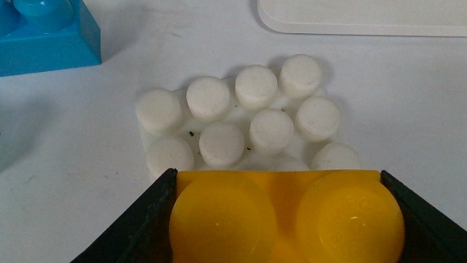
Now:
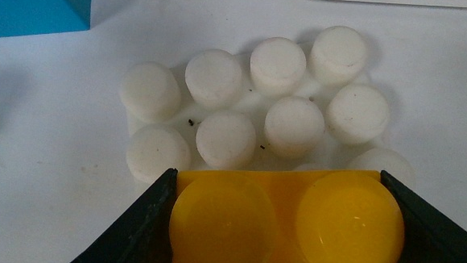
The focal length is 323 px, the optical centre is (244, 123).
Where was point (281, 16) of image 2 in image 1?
[255, 47]
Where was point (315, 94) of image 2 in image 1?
[285, 106]
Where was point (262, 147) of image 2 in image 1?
[248, 148]
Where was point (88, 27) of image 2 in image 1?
[99, 62]
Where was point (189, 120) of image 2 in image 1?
[190, 132]
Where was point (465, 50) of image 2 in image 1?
[395, 67]
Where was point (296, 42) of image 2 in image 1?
[268, 67]
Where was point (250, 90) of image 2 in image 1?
[236, 106]
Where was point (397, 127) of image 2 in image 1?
[348, 128]
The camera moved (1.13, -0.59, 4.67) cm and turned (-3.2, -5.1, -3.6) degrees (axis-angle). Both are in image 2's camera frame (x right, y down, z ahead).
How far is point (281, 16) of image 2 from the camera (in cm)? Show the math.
Same point in image 1: (255, 47)
Lens distortion: small
With the camera's turn undone = (255, 47) rotated by (3.2, 5.1, 3.6) degrees = (290, 29)
Parallax in y = 29 - 16 = 13 px
Pixels from centre = 29 - 123 = -94 px
Depth = (focal length · move down - pixels from centre · move ahead) / parallax = (323 · (-0.59) - (-94) · 4.67) / 13 = (-190.57 - (-438.98)) / 13 = 248.41 / 13 = 19.1 cm
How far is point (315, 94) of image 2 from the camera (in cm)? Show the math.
Same point in image 1: (285, 106)
Lens distortion: small
With the camera's turn undone = (285, 106) rotated by (3.2, 5.1, 3.6) degrees = (316, 91)
Parallax in y = 91 - 94 = -3 px, too small to triangulate
Estimated depth ≈ 16.1 cm
